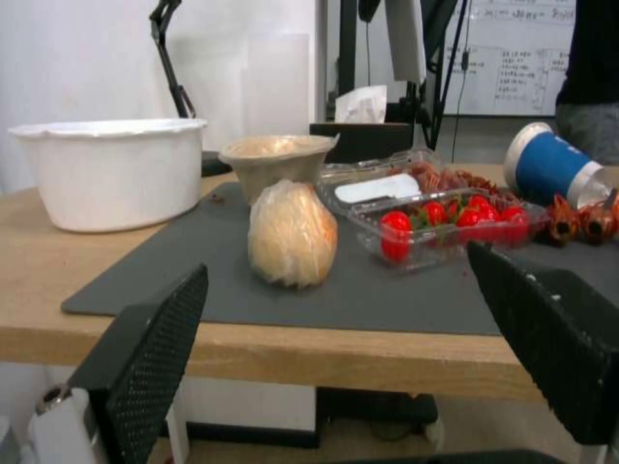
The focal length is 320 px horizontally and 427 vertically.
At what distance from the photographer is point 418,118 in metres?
2.04

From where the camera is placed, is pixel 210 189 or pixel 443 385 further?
pixel 210 189

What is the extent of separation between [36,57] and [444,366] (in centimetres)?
108.9

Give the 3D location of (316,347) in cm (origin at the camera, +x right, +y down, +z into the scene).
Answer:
(0.5, 5.3, 20.1)

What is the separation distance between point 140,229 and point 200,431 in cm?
91.7

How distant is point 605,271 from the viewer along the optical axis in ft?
0.92

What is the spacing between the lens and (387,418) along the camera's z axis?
1138 mm

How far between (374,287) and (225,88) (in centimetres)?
68.1

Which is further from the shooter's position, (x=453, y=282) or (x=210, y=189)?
(x=210, y=189)

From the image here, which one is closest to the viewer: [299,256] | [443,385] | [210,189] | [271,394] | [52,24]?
[443,385]

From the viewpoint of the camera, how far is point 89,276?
0.940ft

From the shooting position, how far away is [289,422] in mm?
1091

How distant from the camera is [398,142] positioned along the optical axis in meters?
0.70

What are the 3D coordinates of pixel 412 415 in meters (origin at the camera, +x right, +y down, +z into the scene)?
(0.375, 0.483, 1.123)

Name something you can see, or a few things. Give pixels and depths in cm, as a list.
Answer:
- pale wrinkly ball [292,232]: 24.3 cm
- tipped blue-and-white paper cup [549,165]: 45.5 cm
- beige bowl [278,158]: 38.0 cm

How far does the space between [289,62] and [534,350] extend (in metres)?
0.73

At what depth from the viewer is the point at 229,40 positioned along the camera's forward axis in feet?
2.54

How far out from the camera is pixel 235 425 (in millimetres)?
1107
